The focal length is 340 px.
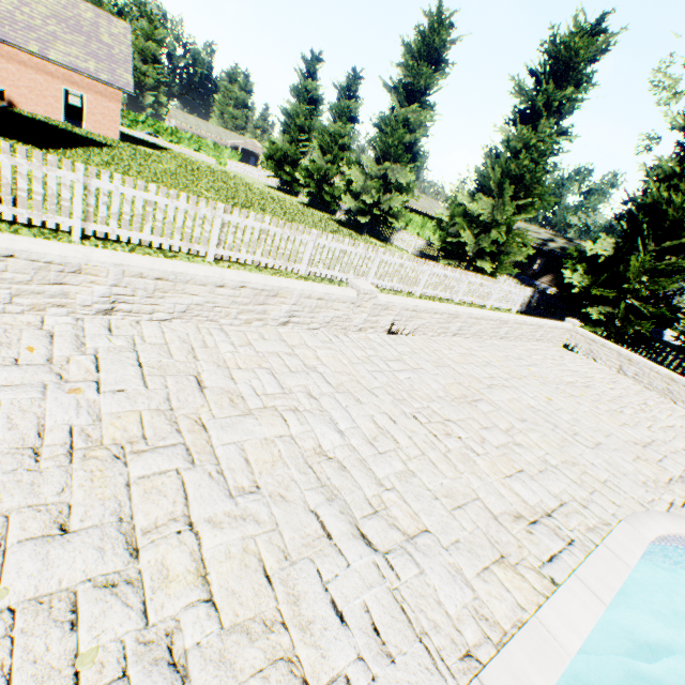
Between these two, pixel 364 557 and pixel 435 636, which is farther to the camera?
pixel 364 557

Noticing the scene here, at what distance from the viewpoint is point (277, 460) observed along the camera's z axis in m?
3.23

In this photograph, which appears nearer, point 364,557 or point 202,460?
point 364,557

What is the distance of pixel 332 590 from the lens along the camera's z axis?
7.76 ft

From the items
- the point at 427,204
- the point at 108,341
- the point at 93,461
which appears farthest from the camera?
the point at 427,204

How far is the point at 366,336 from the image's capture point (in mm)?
6926

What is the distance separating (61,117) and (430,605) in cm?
3297

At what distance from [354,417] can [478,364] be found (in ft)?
15.2

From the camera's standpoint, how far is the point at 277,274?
8883 mm

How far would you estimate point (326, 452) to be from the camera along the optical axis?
356 centimetres

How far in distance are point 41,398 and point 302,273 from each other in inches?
278

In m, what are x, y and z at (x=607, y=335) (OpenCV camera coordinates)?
(12.21, -0.32, 15.78)

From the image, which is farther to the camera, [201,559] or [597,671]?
[597,671]

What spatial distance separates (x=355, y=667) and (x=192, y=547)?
1.25 m

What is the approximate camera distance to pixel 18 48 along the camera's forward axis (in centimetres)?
2030

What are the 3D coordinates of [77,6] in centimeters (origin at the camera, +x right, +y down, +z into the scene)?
(-1836, -2325, 2373)

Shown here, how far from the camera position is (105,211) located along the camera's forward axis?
653cm

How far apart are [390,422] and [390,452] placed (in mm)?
591

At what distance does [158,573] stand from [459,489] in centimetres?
293

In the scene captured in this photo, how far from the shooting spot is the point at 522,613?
2.70 metres

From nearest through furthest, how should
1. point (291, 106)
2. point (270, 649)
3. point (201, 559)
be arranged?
point (270, 649), point (201, 559), point (291, 106)

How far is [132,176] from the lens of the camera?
46.5 ft

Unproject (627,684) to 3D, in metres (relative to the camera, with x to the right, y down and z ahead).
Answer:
(4.23, 5.07, 5.08)
